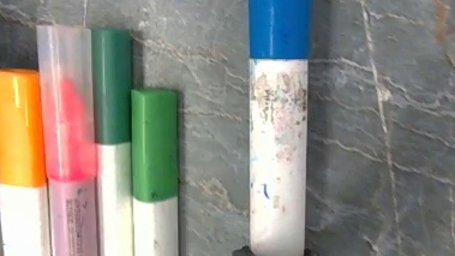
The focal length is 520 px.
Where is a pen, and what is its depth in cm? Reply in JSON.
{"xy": [64, 42], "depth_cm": 12.7}
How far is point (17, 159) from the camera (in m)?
0.136
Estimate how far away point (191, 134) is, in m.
0.149
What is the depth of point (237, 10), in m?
0.139
